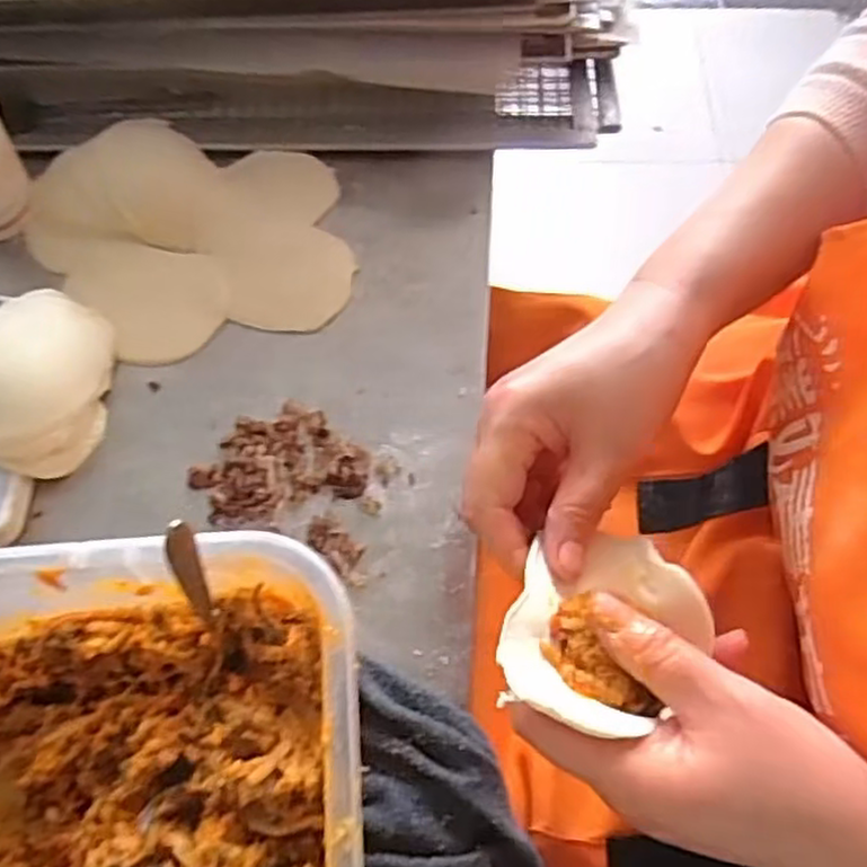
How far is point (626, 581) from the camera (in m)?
0.289
